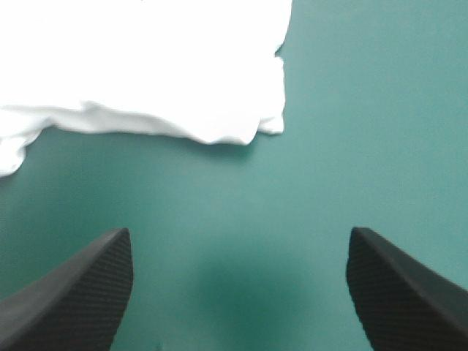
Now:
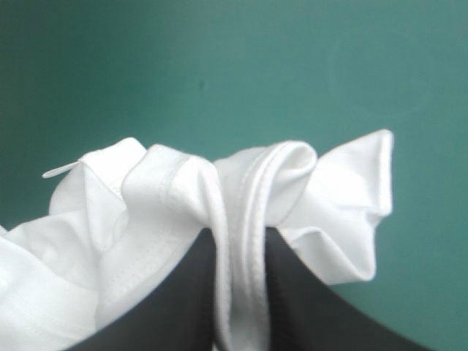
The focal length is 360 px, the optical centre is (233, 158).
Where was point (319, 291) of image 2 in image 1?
on the gripper
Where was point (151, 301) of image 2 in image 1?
on the gripper
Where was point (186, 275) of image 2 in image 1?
on the gripper
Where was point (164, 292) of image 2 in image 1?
on the gripper
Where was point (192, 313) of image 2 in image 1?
on the gripper
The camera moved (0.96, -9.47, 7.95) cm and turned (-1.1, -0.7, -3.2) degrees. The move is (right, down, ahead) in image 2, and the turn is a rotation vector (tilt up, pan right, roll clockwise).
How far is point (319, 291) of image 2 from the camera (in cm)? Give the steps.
In image 1: it moves with the camera, so can't triangulate
Depth by eye ≈ 8.1 cm
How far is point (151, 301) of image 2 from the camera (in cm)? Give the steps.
In image 1: it moves with the camera, so can't triangulate
Depth by eye ≈ 7.7 cm
